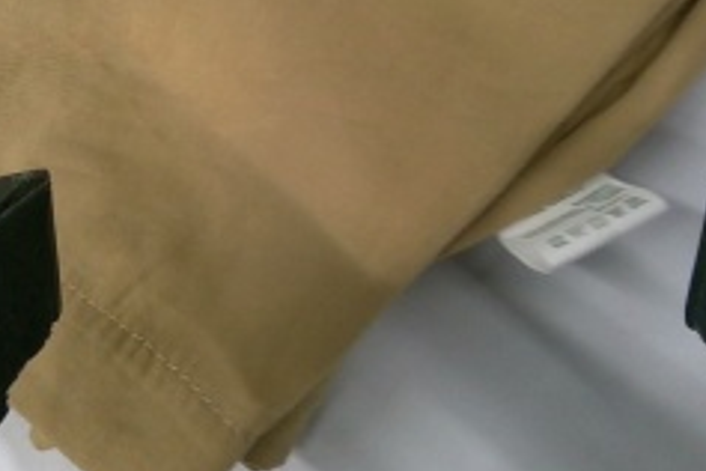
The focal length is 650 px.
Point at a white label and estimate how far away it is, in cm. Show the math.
Pixel: (582, 222)
Opposite edges: (517, 256), (643, 187)
Apparent span = √((643 − 517)² + (256 − 187)²) = 144 px
Real span ≈ 2.7 cm
Depth = focal length × real span ÷ apparent span = 650 × 2.7 ÷ 144 = 12.2 cm
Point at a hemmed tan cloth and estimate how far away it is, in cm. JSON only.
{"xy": [302, 40], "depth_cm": 14.0}
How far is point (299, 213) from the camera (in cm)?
12.2
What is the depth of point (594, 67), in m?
0.12
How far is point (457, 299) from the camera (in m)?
0.14
